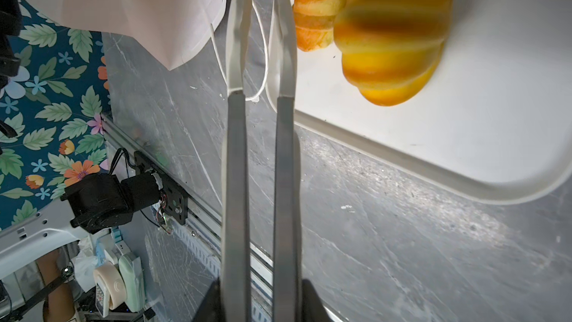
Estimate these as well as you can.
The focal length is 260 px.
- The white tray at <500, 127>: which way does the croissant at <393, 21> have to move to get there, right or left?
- Right
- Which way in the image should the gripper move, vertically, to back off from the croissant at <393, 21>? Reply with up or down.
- Down
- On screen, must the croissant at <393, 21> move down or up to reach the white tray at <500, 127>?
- Down
